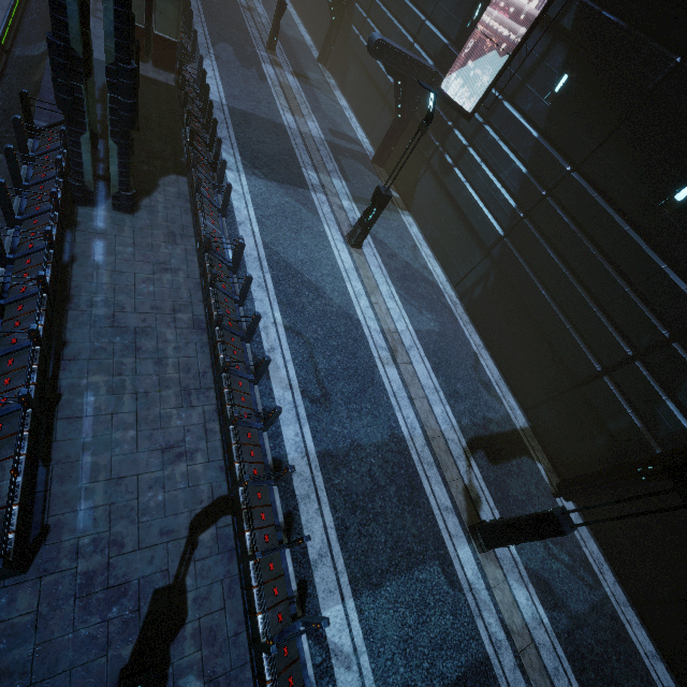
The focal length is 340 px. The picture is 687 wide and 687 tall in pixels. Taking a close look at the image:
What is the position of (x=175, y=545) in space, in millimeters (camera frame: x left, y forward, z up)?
(2957, 6047, -3562)

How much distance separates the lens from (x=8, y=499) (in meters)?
4.59

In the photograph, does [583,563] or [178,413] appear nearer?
[178,413]

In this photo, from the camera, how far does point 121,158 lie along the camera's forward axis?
8344 millimetres

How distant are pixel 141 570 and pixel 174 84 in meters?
17.4

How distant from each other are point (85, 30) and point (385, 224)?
1142cm

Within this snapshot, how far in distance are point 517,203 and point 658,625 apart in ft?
45.1

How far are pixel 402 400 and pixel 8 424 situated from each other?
28.3 ft

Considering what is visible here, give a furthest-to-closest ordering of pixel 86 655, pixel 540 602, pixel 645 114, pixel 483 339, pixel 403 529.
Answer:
pixel 483 339 → pixel 645 114 → pixel 540 602 → pixel 403 529 → pixel 86 655

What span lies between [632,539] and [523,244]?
32.5 ft

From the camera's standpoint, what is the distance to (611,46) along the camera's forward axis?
10.3 metres

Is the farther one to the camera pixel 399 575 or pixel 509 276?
pixel 509 276

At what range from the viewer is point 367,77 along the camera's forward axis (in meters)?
21.1

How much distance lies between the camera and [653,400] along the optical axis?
31.1 ft

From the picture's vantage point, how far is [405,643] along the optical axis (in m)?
6.83

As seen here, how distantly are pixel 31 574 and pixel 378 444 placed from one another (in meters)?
6.90

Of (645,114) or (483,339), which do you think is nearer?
(645,114)

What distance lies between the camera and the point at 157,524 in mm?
6098

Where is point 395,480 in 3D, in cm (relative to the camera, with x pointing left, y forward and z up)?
(-133, 877, -349)

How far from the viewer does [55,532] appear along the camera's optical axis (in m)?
5.46

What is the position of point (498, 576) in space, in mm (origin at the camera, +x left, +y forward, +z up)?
(-3859, 8547, -5809)

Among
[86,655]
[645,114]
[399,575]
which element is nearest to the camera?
[86,655]

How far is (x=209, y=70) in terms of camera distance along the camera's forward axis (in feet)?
54.2
